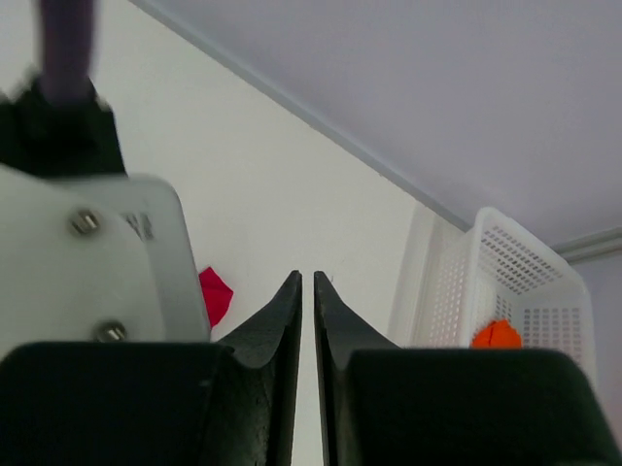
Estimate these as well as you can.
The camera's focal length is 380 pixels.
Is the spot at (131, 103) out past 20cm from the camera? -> Yep.
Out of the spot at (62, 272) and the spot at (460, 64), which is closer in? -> spot at (62, 272)
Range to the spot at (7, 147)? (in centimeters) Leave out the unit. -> 6.9
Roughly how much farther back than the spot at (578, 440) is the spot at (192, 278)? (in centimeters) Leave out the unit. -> 5.1
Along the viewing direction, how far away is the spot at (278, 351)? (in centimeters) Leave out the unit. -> 7.4
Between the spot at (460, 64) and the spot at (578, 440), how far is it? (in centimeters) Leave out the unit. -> 49.4
